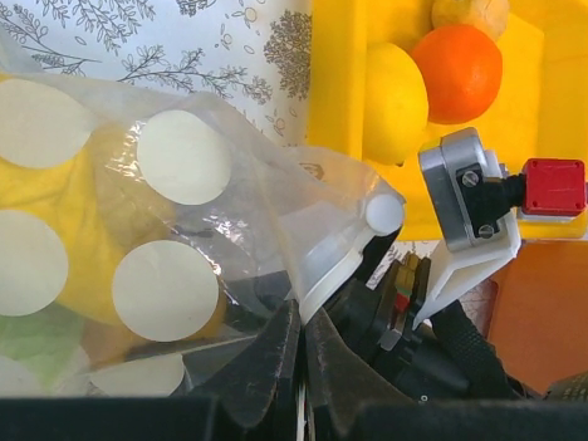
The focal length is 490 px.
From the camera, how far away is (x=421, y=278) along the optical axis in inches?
8.09

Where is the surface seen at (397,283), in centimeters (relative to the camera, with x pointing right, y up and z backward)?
(4.3, -2.6, -20.2)

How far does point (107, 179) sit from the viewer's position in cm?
13.7

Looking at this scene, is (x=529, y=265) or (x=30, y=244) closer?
(x=30, y=244)

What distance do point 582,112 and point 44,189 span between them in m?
0.563

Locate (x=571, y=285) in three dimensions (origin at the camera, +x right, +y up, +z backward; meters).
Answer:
(0.263, -0.062, -0.454)

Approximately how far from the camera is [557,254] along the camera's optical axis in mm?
483

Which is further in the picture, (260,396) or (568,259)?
(568,259)

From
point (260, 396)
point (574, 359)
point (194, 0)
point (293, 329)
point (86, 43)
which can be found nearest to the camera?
point (260, 396)

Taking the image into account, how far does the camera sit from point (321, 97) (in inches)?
13.48

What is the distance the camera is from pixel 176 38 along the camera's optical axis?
0.299 meters

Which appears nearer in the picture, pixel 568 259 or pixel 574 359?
pixel 574 359

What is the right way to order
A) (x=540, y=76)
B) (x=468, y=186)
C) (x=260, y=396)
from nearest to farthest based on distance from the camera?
(x=260, y=396), (x=468, y=186), (x=540, y=76)

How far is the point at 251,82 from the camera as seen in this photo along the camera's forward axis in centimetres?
33.3

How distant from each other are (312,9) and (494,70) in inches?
5.86

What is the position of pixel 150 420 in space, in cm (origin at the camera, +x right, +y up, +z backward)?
(-1.0, -1.3, -3.2)

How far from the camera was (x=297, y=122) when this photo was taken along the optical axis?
0.357m

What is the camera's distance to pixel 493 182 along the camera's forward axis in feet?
0.564

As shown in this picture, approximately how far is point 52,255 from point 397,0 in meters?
0.369

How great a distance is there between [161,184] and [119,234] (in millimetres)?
18

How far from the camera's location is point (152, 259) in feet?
0.452

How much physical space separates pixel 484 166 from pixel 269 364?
11.7 centimetres

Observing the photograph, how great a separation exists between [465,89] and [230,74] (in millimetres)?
181
